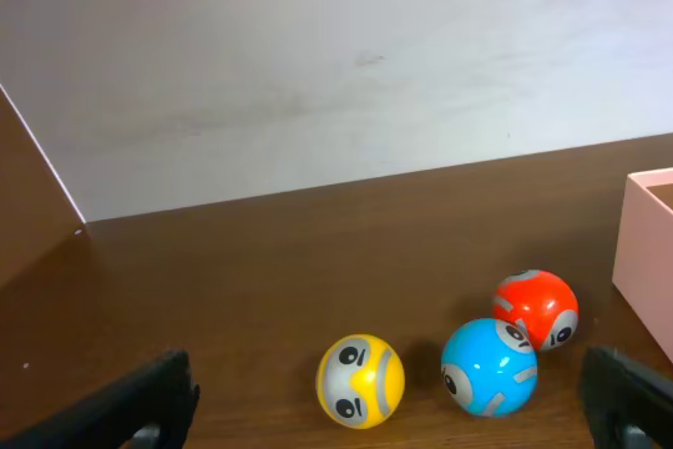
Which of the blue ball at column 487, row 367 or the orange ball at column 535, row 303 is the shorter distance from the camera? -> The blue ball
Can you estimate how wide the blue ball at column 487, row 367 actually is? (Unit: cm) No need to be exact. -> About 6 cm
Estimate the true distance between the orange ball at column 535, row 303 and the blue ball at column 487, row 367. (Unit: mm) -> About 64 mm
